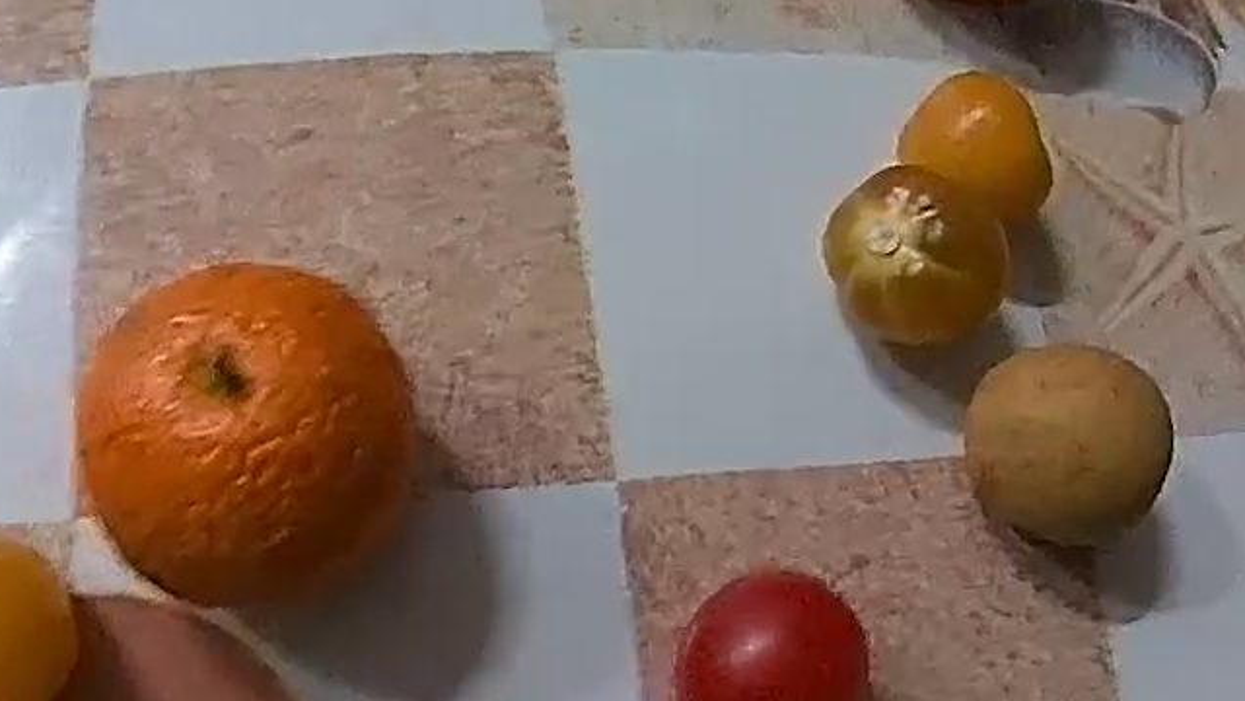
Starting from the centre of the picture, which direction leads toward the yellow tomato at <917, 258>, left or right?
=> right
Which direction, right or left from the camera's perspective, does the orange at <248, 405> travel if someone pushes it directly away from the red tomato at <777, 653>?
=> left
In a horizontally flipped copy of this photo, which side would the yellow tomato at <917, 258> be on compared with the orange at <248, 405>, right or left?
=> left
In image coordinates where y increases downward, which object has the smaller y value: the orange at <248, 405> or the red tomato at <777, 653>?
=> the orange
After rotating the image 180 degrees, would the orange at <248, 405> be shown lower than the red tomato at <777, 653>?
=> yes
